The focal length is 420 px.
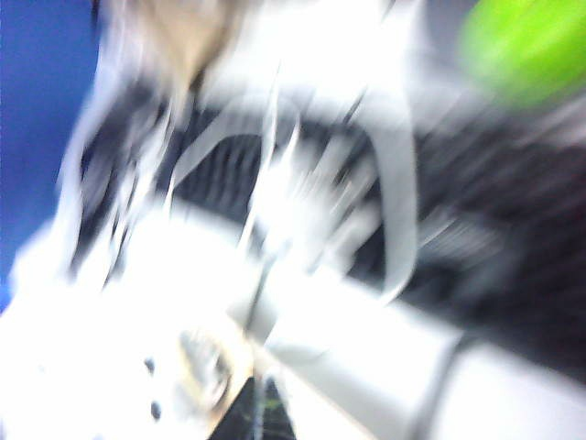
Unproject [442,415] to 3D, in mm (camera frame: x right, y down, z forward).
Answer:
(82, 112, 238)

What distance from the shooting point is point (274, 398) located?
0.087 m

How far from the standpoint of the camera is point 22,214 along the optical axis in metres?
0.563

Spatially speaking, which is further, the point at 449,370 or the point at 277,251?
the point at 277,251

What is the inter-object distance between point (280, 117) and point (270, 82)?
10.4 cm

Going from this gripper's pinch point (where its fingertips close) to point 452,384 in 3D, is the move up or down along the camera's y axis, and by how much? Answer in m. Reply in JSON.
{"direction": "down", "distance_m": 0.058}

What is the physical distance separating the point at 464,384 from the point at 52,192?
1.874 ft

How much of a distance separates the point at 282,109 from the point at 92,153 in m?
0.304

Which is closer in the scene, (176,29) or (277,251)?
(277,251)

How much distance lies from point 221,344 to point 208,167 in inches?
6.94

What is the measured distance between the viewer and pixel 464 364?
0.788 ft

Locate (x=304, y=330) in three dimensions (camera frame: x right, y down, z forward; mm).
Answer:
(5, 83, 311)

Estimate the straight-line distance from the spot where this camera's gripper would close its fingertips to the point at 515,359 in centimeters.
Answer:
16.4

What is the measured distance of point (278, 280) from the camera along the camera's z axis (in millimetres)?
339

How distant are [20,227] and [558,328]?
2.040ft

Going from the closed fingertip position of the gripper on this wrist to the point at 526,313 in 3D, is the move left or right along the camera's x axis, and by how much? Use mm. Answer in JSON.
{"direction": "right", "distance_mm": 119}

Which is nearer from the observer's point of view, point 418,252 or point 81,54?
point 418,252

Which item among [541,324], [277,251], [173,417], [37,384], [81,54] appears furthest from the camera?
[81,54]

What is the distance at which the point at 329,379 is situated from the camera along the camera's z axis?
286 mm

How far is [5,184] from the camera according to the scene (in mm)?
540

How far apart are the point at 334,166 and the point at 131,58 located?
1.194ft

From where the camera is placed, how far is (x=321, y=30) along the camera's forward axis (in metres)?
0.416

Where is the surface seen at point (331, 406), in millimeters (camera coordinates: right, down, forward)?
(18, 103, 229)

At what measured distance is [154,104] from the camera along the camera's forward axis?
0.528 m

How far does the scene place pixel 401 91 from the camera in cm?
33.1

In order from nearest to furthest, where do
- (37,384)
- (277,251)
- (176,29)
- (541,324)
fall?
(541,324) < (277,251) < (176,29) < (37,384)

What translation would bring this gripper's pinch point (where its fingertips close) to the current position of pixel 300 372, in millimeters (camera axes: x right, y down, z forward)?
(11, 74, 205)
